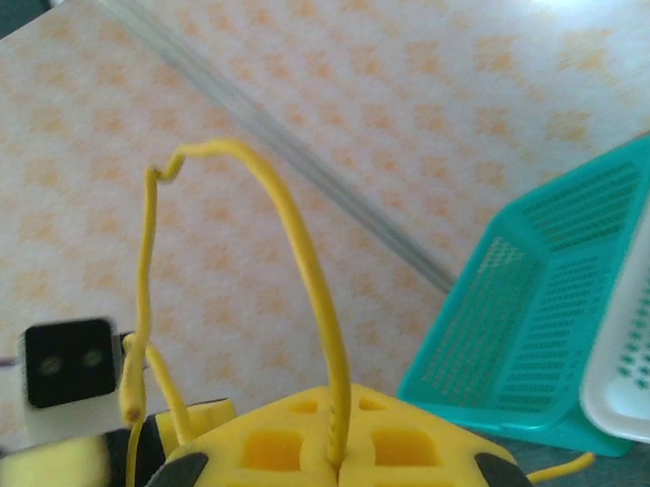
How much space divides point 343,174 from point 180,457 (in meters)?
0.807

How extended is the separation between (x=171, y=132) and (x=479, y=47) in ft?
1.847

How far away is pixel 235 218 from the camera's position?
808 millimetres

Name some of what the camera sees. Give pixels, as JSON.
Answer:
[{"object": "thin yellow cable", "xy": [310, 281]}]

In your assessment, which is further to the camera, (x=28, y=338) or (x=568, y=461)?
(x=568, y=461)

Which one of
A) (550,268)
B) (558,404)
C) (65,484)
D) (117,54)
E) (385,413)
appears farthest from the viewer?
(117,54)

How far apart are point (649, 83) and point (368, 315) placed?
57.3cm

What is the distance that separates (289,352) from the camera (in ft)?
2.540

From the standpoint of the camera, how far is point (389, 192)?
0.808m

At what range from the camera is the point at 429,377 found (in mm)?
529

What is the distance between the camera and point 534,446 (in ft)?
1.418

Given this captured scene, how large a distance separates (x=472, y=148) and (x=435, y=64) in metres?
0.134

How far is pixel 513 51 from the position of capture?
0.476 m

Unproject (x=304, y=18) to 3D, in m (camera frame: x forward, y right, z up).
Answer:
(0.616, -0.030, 0.324)

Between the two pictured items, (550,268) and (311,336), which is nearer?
(550,268)

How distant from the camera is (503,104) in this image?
1.750ft

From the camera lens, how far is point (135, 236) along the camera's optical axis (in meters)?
0.743

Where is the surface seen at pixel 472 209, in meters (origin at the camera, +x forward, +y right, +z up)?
(0.711, 0.247, 0.056)
